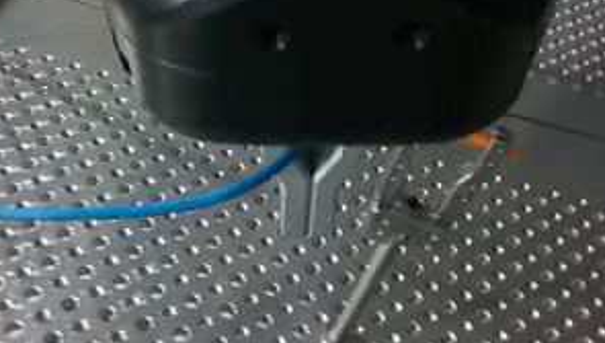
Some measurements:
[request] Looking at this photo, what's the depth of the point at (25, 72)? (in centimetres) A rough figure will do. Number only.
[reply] 41
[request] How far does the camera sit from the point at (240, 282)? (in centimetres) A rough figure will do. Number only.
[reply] 35
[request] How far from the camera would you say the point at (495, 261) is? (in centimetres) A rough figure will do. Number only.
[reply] 39
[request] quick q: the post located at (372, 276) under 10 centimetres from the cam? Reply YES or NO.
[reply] NO
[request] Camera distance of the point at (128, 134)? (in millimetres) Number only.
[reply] 396
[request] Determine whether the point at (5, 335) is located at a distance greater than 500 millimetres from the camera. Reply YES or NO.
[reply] NO
